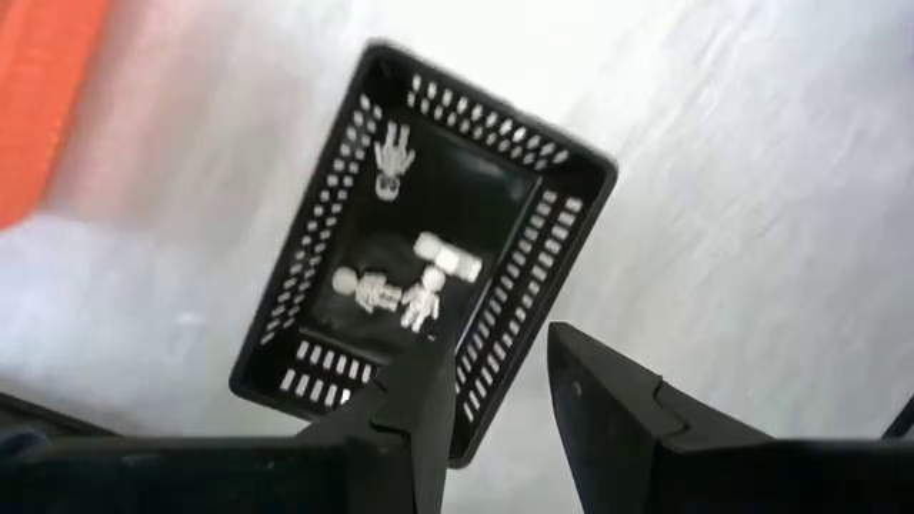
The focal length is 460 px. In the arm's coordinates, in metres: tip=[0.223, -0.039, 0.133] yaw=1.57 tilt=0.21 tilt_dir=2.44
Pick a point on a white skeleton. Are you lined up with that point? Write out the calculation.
White skeleton: pixel (420, 299)
Where the gripper would land: (449, 253)
Gap right in the picture ≈ -0.014 m
Gap up in the picture ≈ -0.023 m
Picture right, in the arm's axes = (cos(yaw), sin(yaw)) = (cos(1.57), sin(1.57)) = (0.001, 1.000)
Picture up, in the arm's axes = (-sin(yaw), cos(yaw)) = (-1.000, 0.001)
Move = gap right × picture right + gap up × picture up = -0.014 × (0.001, 1.000) + (-0.023) × (-1.000, 0.001) = (0.023, -0.014) m
Goal = tip + move = (0.223, -0.039) + (0.023, -0.014) = (0.246, -0.053) m
Distance to move = √(0.023² + (-0.014)²) = 0.027 m
Lined up (within 0.02 m)? 0.027 ≥ 0.02, so no
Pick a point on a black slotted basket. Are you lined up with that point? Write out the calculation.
Black slotted basket: pixel (506, 186)
Where the gripper would land: (449, 253)
Gap right in the picture ≈ 0.031 m
Gap up in the picture ≈ 0.032 m
Picture right, in the arm's axes = (cos(yaw), sin(yaw)) = (cos(1.57), sin(1.57)) = (0.001, 1.000)
Picture up, in the arm's axes = (-sin(yaw), cos(yaw)) = (-1.000, 0.001)
Move = gap right × picture right + gap up × picture up = 0.031 × (0.001, 1.000) + 0.032 × (-1.000, 0.001) = (-0.032, 0.031) m
Goal = tip + move = (0.223, -0.039) + (-0.032, 0.031) = (0.191, -0.008) m
Distance to move = √((-0.032)² + 0.031²) = 0.045 m
Lined up (within 0.02 m)? 0.045 ≥ 0.02, so no
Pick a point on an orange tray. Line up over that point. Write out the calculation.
Orange tray: pixel (49, 27)
Where the gripper would land: (449, 253)
Gap right in the picture ≈ -0.147 m
Gap up in the picture ≈ 0.093 m
Picture right, in the arm's axes = (cos(yaw), sin(yaw)) = (cos(1.57), sin(1.57)) = (0.001, 1.000)
Picture up, in the arm's axes = (-sin(yaw), cos(yaw)) = (-1.000, 0.001)
Move = gap right × picture right + gap up × picture up = -0.147 × (0.001, 1.000) + 0.093 × (-1.000, 0.001) = (-0.093, -0.147) m
Goal = tip + move = (0.223, -0.039) + (-0.093, -0.147) = (0.130, -0.186) m
Distance to move = √((-0.093)² + (-0.147)²) = 0.174 m
Lined up already (within 0.02 m)? 0.174 ≥ 0.02, so no
